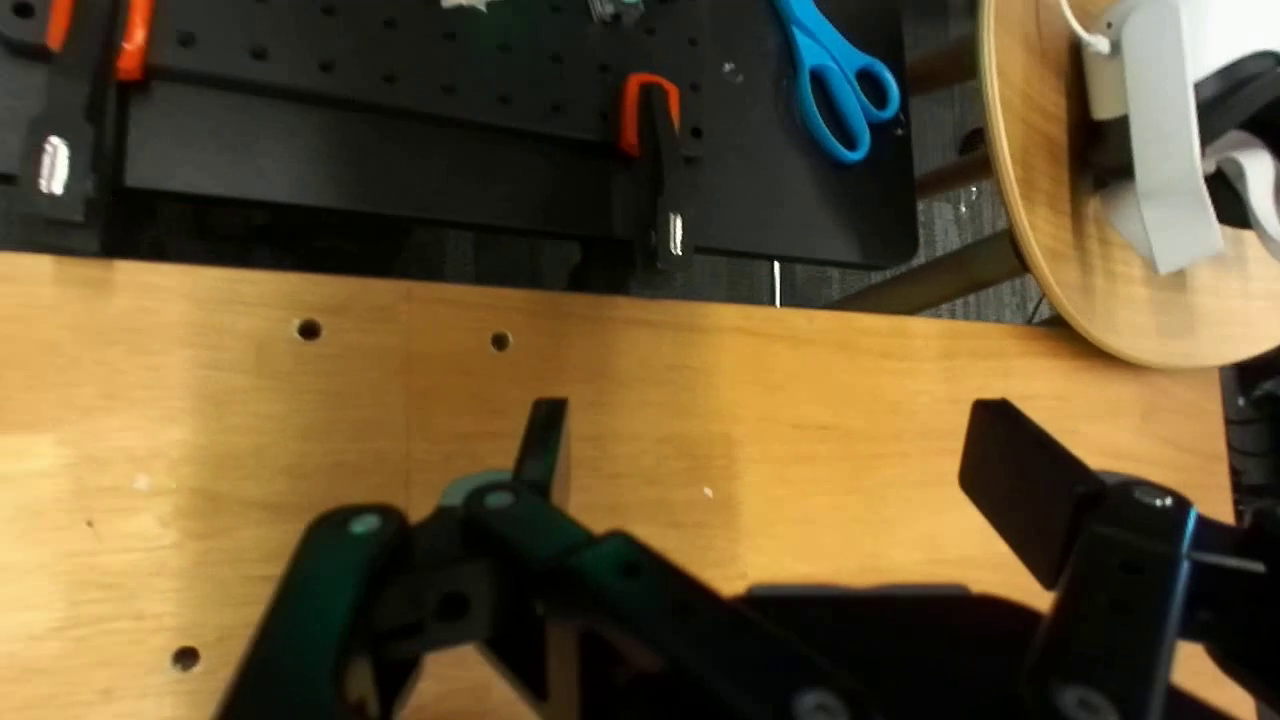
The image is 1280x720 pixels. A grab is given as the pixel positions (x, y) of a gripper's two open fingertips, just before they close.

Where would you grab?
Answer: [[585, 250], [706, 158]]

